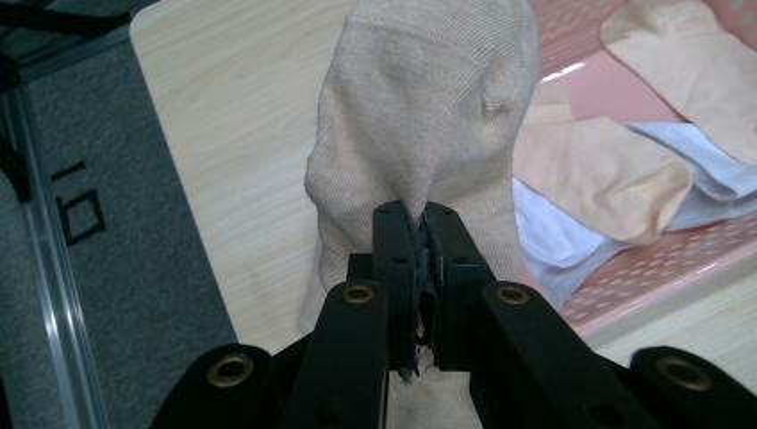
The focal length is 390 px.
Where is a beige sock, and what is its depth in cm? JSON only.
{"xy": [663, 36], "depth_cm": 33.2}
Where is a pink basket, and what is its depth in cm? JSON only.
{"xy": [697, 260], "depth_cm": 23.7}
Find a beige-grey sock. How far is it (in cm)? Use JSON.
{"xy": [429, 83], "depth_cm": 10.5}
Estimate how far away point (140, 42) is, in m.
0.373
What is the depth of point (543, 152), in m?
0.304
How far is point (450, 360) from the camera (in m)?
0.082
